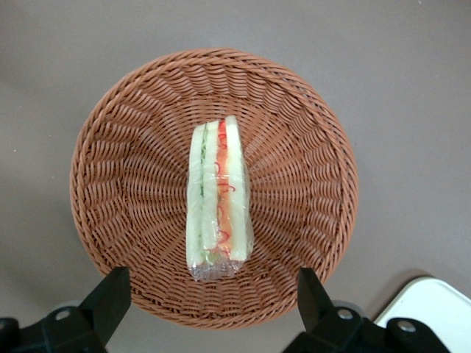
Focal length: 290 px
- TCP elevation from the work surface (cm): 18.2
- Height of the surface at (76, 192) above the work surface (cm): 5.0
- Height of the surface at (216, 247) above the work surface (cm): 12.5
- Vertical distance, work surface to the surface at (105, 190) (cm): 2.9
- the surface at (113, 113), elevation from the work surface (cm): 4.9
